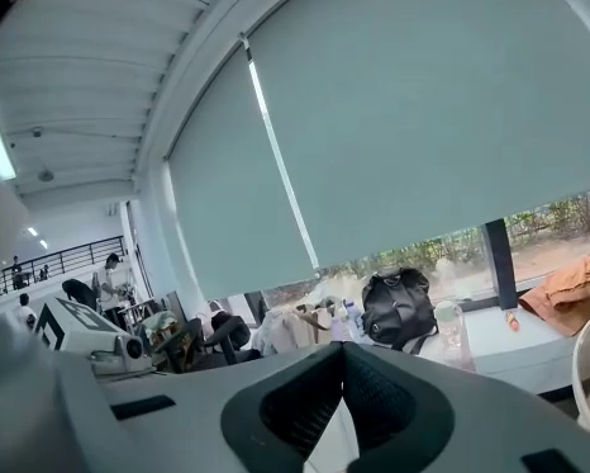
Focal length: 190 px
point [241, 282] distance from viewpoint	1511 mm
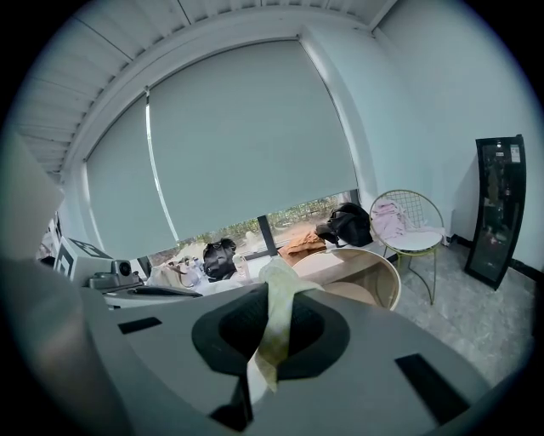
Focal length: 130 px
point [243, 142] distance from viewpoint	913 mm
